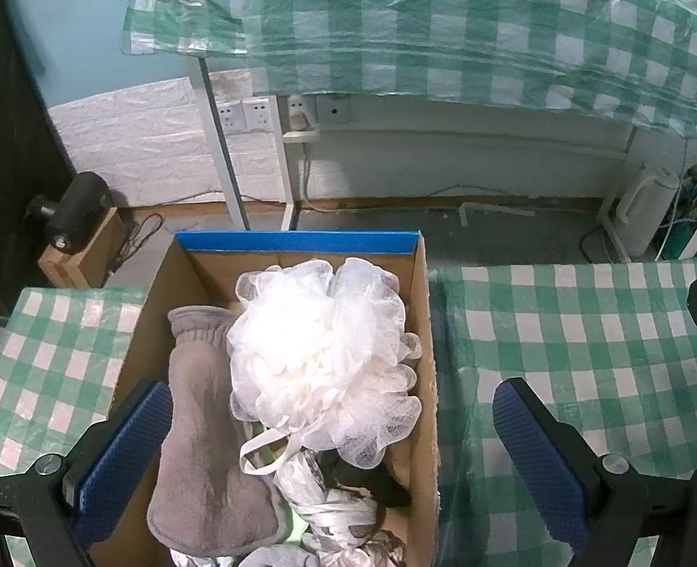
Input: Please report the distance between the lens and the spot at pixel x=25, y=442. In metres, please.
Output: 0.315
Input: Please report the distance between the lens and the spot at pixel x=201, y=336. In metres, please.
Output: 0.311
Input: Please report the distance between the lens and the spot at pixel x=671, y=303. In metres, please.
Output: 0.397
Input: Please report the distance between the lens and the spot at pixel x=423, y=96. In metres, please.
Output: 0.386
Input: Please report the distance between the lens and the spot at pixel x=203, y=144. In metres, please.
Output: 0.908
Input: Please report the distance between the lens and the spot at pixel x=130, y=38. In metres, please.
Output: 0.345
